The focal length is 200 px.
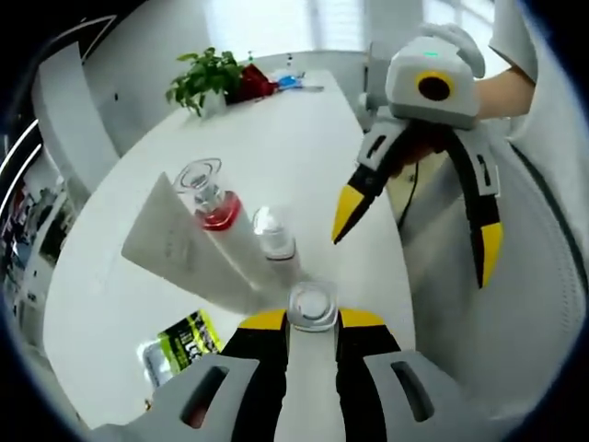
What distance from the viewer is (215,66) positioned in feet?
1.97

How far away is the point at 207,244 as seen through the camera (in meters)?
0.14

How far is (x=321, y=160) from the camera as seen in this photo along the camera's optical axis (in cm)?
40.6

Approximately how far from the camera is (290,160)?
0.42 meters

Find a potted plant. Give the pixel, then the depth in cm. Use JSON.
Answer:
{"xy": [207, 79], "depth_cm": 58.6}

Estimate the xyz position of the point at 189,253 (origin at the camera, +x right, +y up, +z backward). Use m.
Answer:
(-0.073, -0.023, -0.115)

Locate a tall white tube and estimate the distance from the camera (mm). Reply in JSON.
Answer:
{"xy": [170, 247], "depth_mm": 98}

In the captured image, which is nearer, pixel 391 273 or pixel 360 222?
pixel 391 273

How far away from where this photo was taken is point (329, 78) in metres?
1.03

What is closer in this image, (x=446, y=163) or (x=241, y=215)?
(x=241, y=215)

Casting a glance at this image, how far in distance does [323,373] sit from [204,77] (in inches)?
37.48

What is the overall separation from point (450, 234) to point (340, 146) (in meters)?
0.32

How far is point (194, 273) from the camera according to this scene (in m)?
0.12

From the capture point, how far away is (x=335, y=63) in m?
1.64

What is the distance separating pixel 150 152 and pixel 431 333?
3.415ft

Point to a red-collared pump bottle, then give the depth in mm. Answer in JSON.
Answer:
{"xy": [215, 195], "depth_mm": 147}

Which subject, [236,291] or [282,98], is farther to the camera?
[282,98]

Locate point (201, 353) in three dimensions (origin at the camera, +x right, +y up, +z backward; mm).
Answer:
(-126, -172, -186)

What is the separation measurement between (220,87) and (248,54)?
156.1 centimetres

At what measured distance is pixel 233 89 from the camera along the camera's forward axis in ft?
2.49

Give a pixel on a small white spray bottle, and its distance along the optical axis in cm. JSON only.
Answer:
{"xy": [275, 238], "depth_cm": 15.5}
